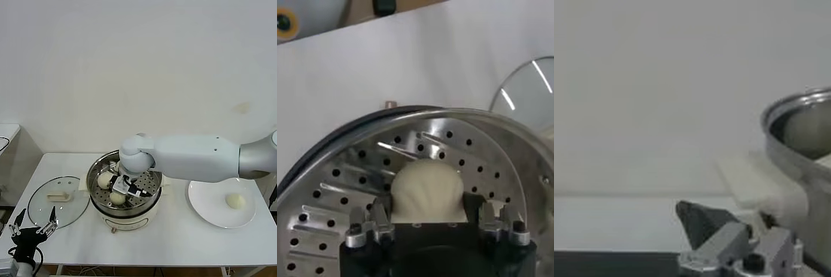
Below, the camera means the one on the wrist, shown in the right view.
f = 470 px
Q1. What's the depth to point x=723, y=42?
(A) 46.3 centimetres
(B) 105.0 centimetres
(C) 69.7 centimetres
A1. (C) 69.7 centimetres

Q2. Guess how far point x=796, y=134 is from the lens.
(A) 46.8 centimetres
(B) 21.7 centimetres
A2. (A) 46.8 centimetres

Q3. What's the range from the camera to point x=765, y=209?
(A) 33.9 centimetres
(B) 22.1 centimetres
(C) 52.1 centimetres
(D) 80.0 centimetres
A3. (A) 33.9 centimetres

Q4. Estimate how far from the lens point x=690, y=175 is.
(A) 39.4 centimetres
(B) 20.7 centimetres
(C) 75.1 centimetres
A4. (C) 75.1 centimetres

Q5. Give me the range from the camera to point x=686, y=98.
(A) 215.9 centimetres
(B) 124.4 centimetres
(C) 41.3 centimetres
(D) 71.6 centimetres
A5. (D) 71.6 centimetres

Q6. From the camera, how far is point x=658, y=103?
(A) 126.0 centimetres
(B) 40.4 centimetres
(C) 71.4 centimetres
(D) 222.4 centimetres
A6. (C) 71.4 centimetres

Q7. How far from point x=658, y=103 is point x=723, y=42?
(A) 6.3 centimetres
(B) 12.9 centimetres
(C) 54.5 centimetres
(D) 26.5 centimetres
A7. (B) 12.9 centimetres

Q8. Measure how far point x=765, y=209 and point x=686, y=98 are from each other.
(A) 19.0 centimetres
(B) 82.6 centimetres
(C) 9.1 centimetres
(D) 39.6 centimetres
A8. (D) 39.6 centimetres

